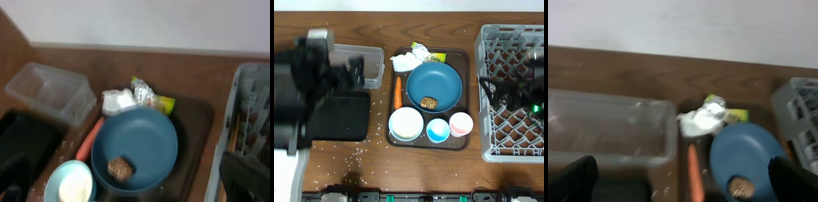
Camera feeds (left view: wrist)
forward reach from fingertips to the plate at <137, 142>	301 millimetres.
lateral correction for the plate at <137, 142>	Right.
